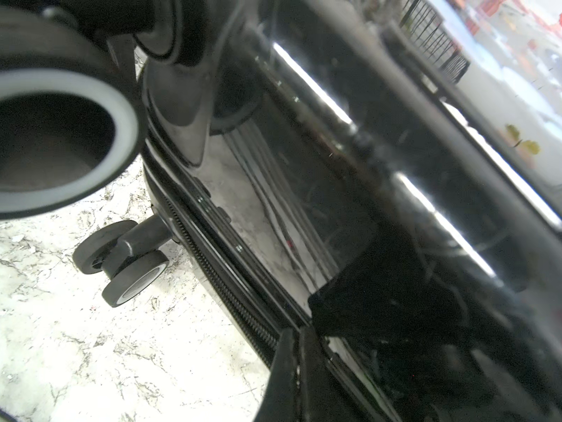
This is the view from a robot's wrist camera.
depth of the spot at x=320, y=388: 0.064 m
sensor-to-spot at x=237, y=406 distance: 0.254 m
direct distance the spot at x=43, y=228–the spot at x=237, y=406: 0.272 m
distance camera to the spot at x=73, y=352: 0.237 m
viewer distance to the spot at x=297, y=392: 0.064 m
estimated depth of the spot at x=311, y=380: 0.068 m
